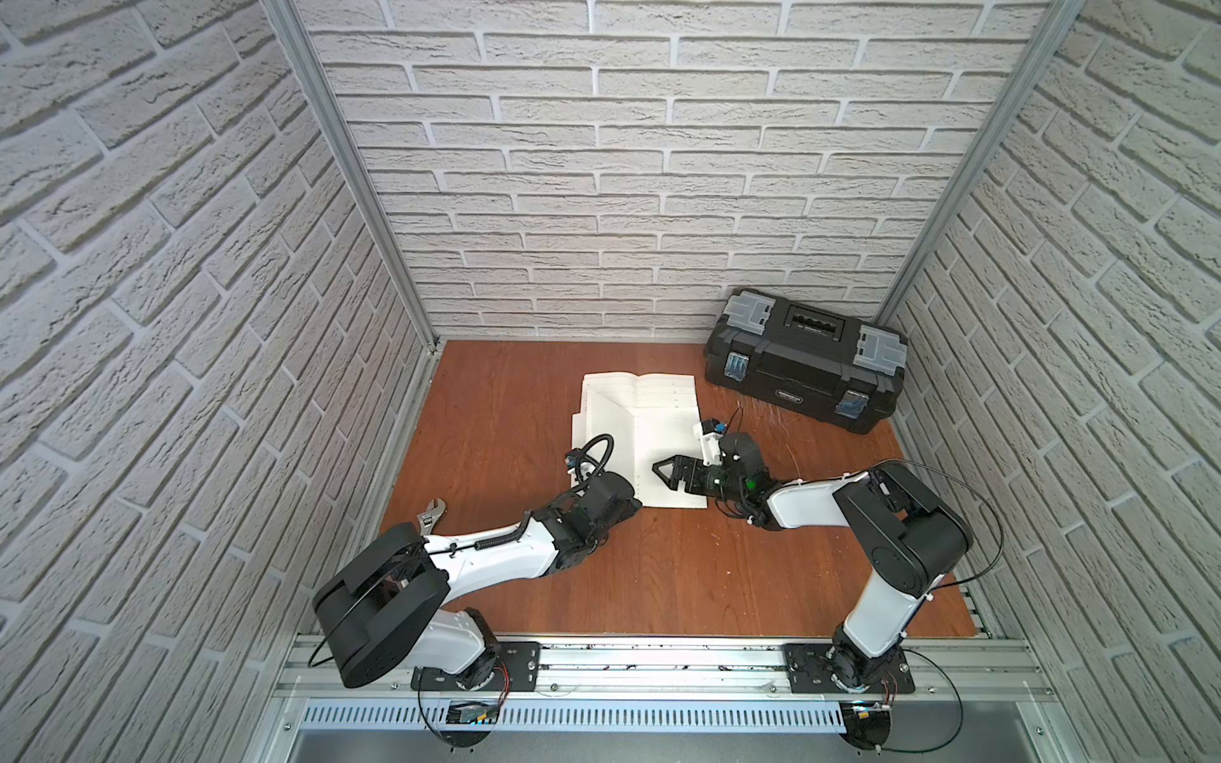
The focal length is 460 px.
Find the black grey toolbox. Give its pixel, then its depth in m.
(840, 372), 0.946 m
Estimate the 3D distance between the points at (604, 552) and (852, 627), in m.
0.427
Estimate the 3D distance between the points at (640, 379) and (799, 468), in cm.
41.8
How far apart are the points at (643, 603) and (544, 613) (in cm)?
17.6
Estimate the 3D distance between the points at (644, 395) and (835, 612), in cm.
58.0
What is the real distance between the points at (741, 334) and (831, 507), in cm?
50.1
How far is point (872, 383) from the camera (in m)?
0.929
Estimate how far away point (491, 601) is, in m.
0.816
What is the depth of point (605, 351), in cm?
121.2
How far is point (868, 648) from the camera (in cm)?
63.1
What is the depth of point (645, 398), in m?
1.099
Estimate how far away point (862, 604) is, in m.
0.611
